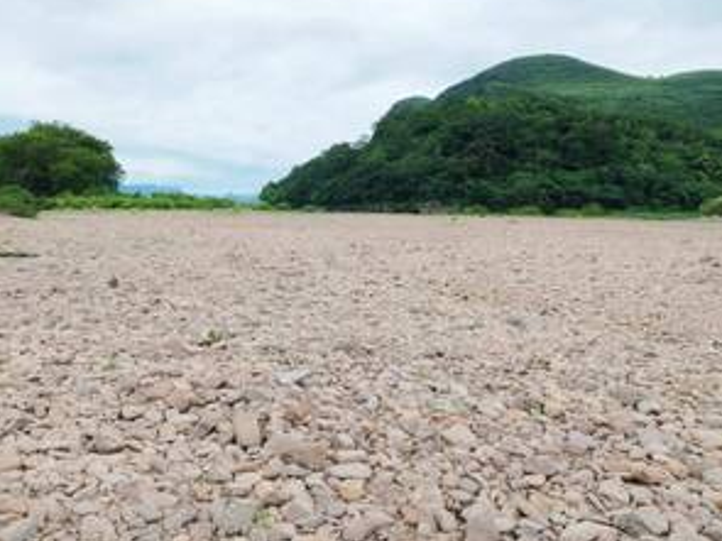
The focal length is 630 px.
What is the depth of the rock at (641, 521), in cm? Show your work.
Endpoints: (612, 519), (670, 522)
True size ~ 32.7 cm
Size in the image = sqrt((670 - 612)**2 + (522 - 519)**2) = 58 px
Distance from the camera = focal length * true size / size in the image = 630 * 32.7 / 58 = 355.2 cm
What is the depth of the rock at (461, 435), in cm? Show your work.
Endpoints: (442, 436), (476, 437)
True size ~ 24.7 cm
Size in the image = sqrt((476 - 442)**2 + (437 - 436)**2) = 34 px
Distance from the camera = focal length * true size / size in the image = 630 * 24.7 / 34 = 457.7 cm
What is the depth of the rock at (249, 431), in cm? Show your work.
Endpoints: (247, 411), (247, 447)
True size ~ 26.2 cm
Size in the image = 447 - 411 = 36 px
Distance from the camera = focal length * true size / size in the image = 630 * 26.2 / 36 = 458.5 cm
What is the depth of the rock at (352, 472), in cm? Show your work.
Endpoints: (328, 470), (372, 470)
True size ~ 27.7 cm
Size in the image = 372 - 328 = 44 px
Distance from the camera = focal length * true size / size in the image = 630 * 27.7 / 44 = 396.6 cm
